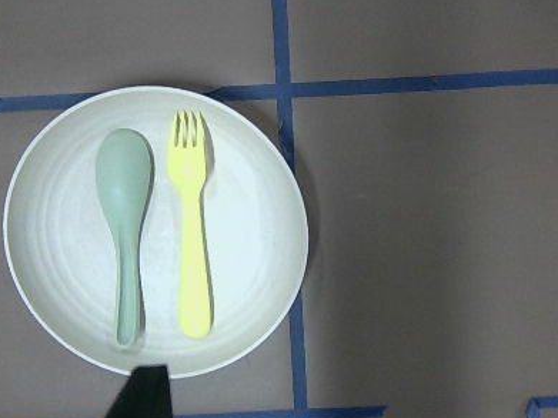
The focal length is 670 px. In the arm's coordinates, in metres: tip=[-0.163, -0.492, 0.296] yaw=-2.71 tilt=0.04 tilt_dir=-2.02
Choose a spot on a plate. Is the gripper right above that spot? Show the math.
Plate: pixel (256, 234)
Where the gripper would land: (335, 192)
Gap right in the picture ~ -0.055 m
Gap up in the picture ~ -0.029 m
Picture right, in the arm's axes = (cos(yaw), sin(yaw)) = (cos(-2.71), sin(-2.71)) = (-0.908, -0.418)
Picture up, in the arm's axes = (-sin(yaw), cos(yaw)) = (0.418, -0.908)
Move = gap right * picture right + gap up * picture up = -0.055 * (-0.908, -0.418) + (-0.029) * (0.418, -0.908) = (0.038, 0.049) m
New position = tip + move = (-0.163, -0.492) + (0.038, 0.049) = (-0.125, -0.443) m
Length of the move = sqrt(0.038**2 + 0.049**2) = 0.062 m
Lined up (within 0.02 m)? 0.062 >= 0.02, so no
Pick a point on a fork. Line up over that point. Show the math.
Fork: pixel (194, 237)
Where the gripper would land: (335, 192)
Gap right in the picture ~ -0.095 m
Gap up in the picture ~ -0.028 m
Picture right, in the arm's axes = (cos(yaw), sin(yaw)) = (cos(-2.71), sin(-2.71)) = (-0.908, -0.418)
Picture up, in the arm's axes = (-sin(yaw), cos(yaw)) = (0.418, -0.908)
Move = gap right * picture right + gap up * picture up = -0.095 * (-0.908, -0.418) + (-0.028) * (0.418, -0.908) = (0.075, 0.065) m
New position = tip + move = (-0.163, -0.492) + (0.075, 0.065) = (-0.088, -0.427) m
Length of the move = sqrt(0.075**2 + 0.065**2) = 0.099 m
Lined up already (within 0.02 m)? 0.099 >= 0.02, so no
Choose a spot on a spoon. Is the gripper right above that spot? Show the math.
Spoon: pixel (126, 234)
Where the gripper would land: (335, 192)
Gap right in the picture ~ -0.143 m
Gap up in the picture ~ -0.026 m
Picture right, in the arm's axes = (cos(yaw), sin(yaw)) = (cos(-2.71), sin(-2.71)) = (-0.908, -0.418)
Picture up, in the arm's axes = (-sin(yaw), cos(yaw)) = (0.418, -0.908)
Move = gap right * picture right + gap up * picture up = -0.143 * (-0.908, -0.418) + (-0.026) * (0.418, -0.908) = (0.119, 0.083) m
New position = tip + move = (-0.163, -0.492) + (0.119, 0.083) = (-0.044, -0.409) m
Length of the move = sqrt(0.119**2 + 0.083**2) = 0.145 m
Lined up (within 0.02 m)? 0.145 >= 0.02, so no
